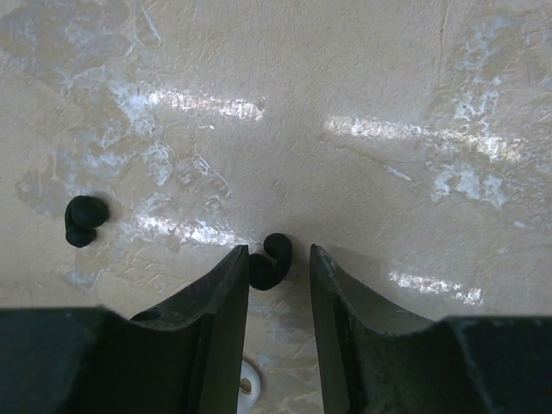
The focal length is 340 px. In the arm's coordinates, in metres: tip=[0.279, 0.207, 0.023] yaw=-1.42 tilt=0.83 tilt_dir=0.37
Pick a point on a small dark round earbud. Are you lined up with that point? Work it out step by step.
Small dark round earbud: at (89, 210)
Where the gripper would land if it went straight down: (283, 250)
Error right in the picture: about -0.099 m
Error up in the picture: about 0.017 m
Picture right, in the arm's axes = (cos(yaw), sin(yaw)) = (cos(-1.42), sin(-1.42)) = (0.150, -0.989)
Picture up, in the arm's axes = (-sin(yaw), cos(yaw)) = (0.989, 0.150)
Move = error right * picture right + error up * picture up = -0.099 * (0.150, -0.989) + 0.017 * (0.989, 0.150) = (0.002, 0.100) m
Goal = tip + move = (0.279, 0.207) + (0.002, 0.100) = (0.281, 0.307) m
Distance to move = sqrt(0.002^2 + 0.100^2) = 0.100 m
Lined up (within 0.02 m)? 0.100 >= 0.02, so no
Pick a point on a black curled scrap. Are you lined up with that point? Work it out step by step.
Black curled scrap: at (265, 275)
Where the gripper would land if it went straight down: (283, 250)
Error right in the picture: about -0.008 m
Error up in the picture: about -0.011 m
Picture right, in the arm's axes = (cos(yaw), sin(yaw)) = (cos(-1.42), sin(-1.42)) = (0.150, -0.989)
Picture up, in the arm's axes = (-sin(yaw), cos(yaw)) = (0.989, 0.150)
Move = error right * picture right + error up * picture up = -0.008 * (0.150, -0.989) + (-0.011) * (0.989, 0.150) = (-0.012, 0.006) m
Goal = tip + move = (0.279, 0.207) + (-0.012, 0.006) = (0.267, 0.213) m
Distance to move = sqrt((-0.012)^2 + 0.006^2) = 0.013 m
Lined up (within 0.02 m)? 0.013 < 0.02, so yes
